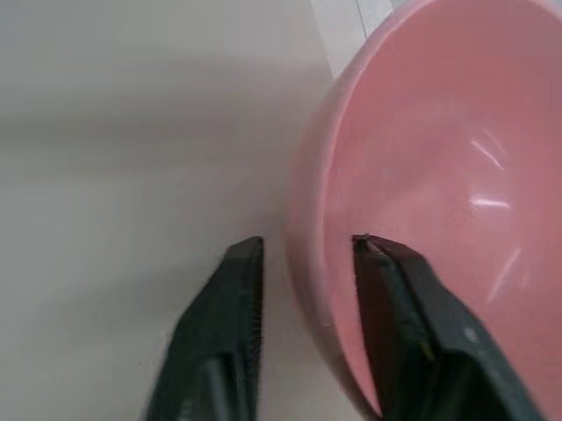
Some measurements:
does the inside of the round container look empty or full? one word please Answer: empty
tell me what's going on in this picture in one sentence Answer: a gripper's two dark fingers are on either side of the rim of a shiny pink bowl, above a plain light surface.
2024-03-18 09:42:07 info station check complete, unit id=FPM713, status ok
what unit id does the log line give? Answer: the unit id is FPM713.
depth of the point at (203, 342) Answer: around 6.2 centimeters
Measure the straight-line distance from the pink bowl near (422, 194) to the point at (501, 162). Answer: around 4.0 centimeters
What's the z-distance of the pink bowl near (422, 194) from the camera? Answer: around 14.2 centimeters
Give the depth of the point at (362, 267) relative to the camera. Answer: around 8.4 centimeters
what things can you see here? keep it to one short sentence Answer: a pink bowl, two dark gripper fingers and a pale surface.
